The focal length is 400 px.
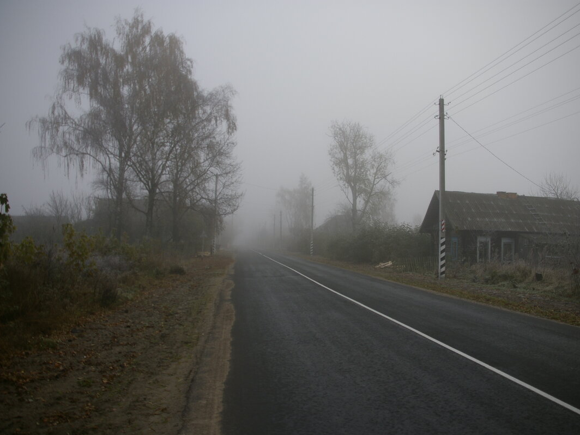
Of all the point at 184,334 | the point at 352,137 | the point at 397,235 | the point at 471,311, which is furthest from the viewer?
the point at 352,137

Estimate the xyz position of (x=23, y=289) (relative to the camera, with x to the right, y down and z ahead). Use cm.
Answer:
(-532, 144, 815)

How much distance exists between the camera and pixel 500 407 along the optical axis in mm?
4315

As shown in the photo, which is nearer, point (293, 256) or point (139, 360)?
point (139, 360)

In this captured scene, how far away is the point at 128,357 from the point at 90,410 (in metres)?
2.03

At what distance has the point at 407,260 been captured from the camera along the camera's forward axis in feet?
86.2

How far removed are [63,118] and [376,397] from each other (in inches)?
906

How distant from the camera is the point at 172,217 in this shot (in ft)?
101

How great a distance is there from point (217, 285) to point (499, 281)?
1194 centimetres

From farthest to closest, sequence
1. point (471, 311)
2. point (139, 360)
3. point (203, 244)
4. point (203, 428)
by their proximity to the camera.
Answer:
point (203, 244)
point (471, 311)
point (139, 360)
point (203, 428)

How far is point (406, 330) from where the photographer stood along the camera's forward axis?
314 inches

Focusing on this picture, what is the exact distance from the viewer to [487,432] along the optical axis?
378 centimetres

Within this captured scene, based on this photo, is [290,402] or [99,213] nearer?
[290,402]

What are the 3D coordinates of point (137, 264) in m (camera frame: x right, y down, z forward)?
(-6.22, 1.93, 16.64)

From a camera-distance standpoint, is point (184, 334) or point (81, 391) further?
point (184, 334)

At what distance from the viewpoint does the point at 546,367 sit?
5629 mm

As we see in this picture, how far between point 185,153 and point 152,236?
6484 mm

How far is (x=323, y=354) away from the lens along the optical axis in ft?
21.1

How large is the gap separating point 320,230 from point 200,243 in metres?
20.4

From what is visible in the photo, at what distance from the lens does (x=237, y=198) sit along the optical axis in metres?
28.6

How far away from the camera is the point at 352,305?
1103 cm

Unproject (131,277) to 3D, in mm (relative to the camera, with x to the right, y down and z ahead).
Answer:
(-5620, 2121, 14461)

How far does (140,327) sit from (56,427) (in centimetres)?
462
